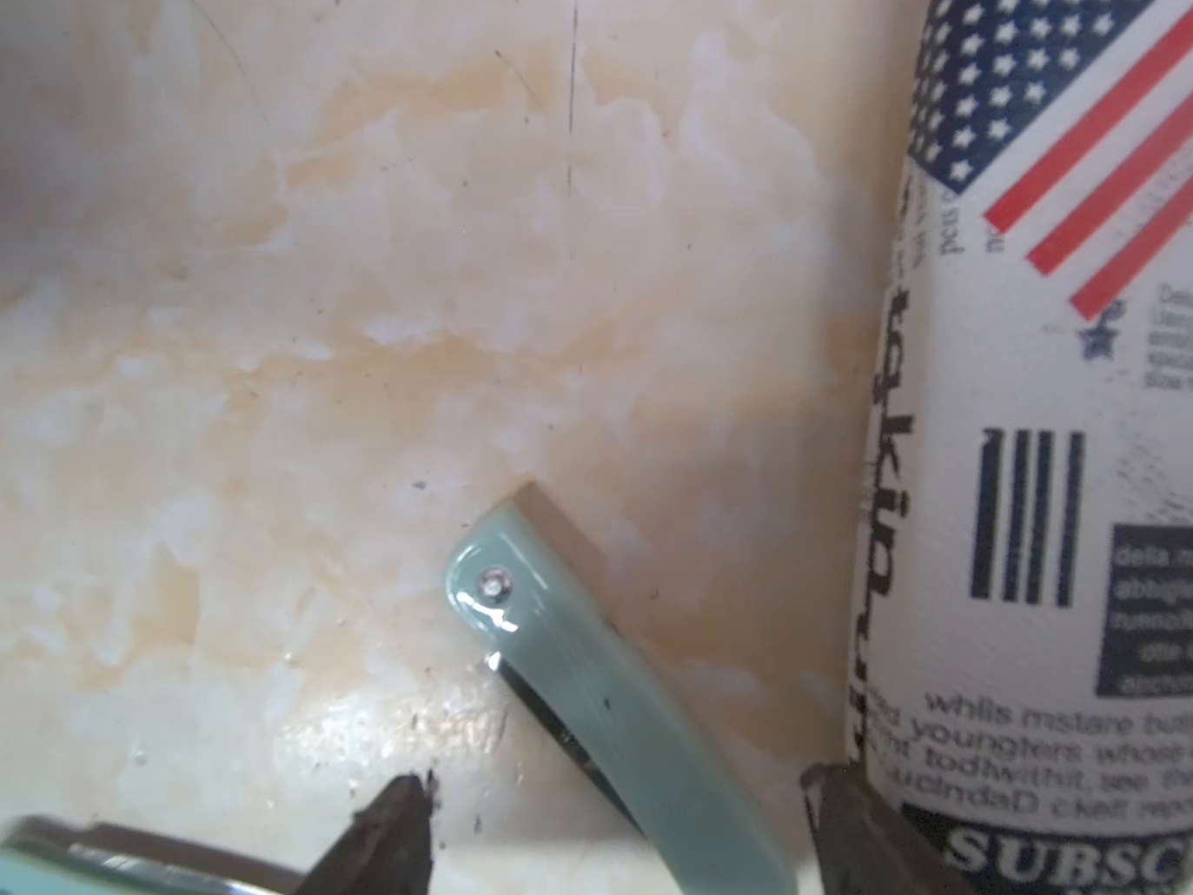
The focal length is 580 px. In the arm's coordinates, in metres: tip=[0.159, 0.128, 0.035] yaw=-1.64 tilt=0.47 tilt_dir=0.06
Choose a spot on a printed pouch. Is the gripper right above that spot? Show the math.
Printed pouch: pixel (1086, 427)
Where the gripper would land: (624, 763)
Error right in the image ≈ 0.068 m
Error up in the image ≈ 0.060 m
Image right, in the arm's axes = (cos(yaw), sin(yaw)) = (cos(-1.64), sin(-1.64)) = (-0.069, -0.998)
Image up, in the arm's axes = (-sin(yaw), cos(yaw)) = (0.998, -0.069)
Move = error right * image right + error up * image up = 0.068 * (-0.069, -0.998) + 0.060 * (0.998, -0.069) = (0.055, -0.072) m
New position = tip + move = (0.159, 0.128) + (0.055, -0.072) = (0.214, 0.056) m
Length of the move = sqrt(0.055^2 + (-0.072)^2) = 0.091 m
Lined up (within 0.02 m)? 0.091 >= 0.02, so no
